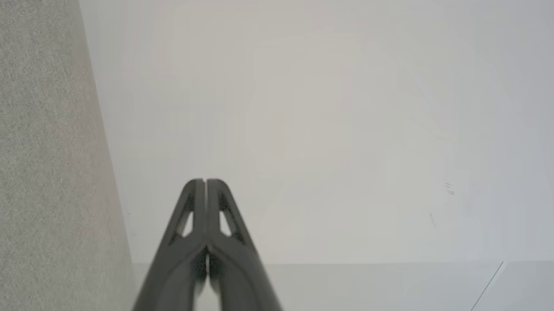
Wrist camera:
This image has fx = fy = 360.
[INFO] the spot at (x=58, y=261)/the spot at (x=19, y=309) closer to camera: spot at (x=19, y=309)
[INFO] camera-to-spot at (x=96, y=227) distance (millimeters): 300
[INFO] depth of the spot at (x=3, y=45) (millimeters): 166
